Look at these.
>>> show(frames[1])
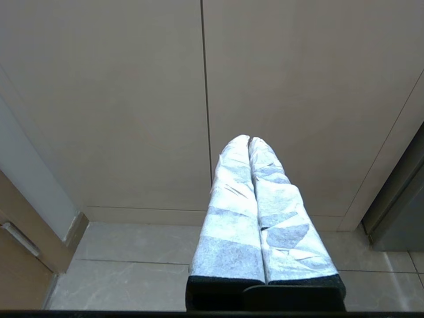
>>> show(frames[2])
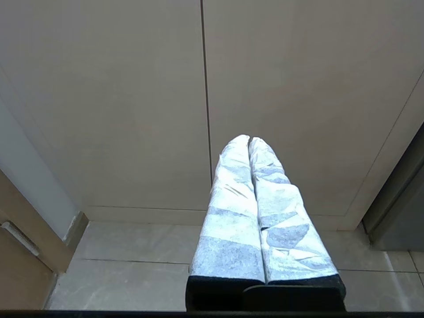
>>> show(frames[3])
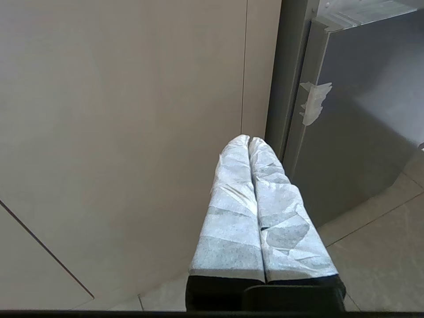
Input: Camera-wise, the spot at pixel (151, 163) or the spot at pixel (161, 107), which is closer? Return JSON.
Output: {"estimate": "spot at pixel (161, 107)"}
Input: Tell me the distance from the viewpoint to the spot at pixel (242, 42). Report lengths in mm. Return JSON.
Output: {"estimate_mm": 487}
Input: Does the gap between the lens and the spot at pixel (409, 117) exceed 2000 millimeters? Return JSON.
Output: {"estimate": false}
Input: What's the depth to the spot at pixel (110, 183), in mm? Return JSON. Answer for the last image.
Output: {"estimate_mm": 566}
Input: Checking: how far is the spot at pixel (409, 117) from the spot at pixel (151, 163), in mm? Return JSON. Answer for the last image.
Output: {"estimate_mm": 724}
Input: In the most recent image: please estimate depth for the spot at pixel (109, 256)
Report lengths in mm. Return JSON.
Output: {"estimate_mm": 723}
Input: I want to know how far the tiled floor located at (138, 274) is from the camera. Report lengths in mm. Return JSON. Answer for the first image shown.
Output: {"estimate_mm": 960}
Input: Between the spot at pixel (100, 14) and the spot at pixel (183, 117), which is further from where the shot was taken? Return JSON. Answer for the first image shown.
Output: {"estimate": "spot at pixel (183, 117)"}
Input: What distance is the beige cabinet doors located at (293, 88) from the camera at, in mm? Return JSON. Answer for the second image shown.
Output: {"estimate_mm": 632}
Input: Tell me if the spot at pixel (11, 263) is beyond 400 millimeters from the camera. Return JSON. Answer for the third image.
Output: {"estimate": true}
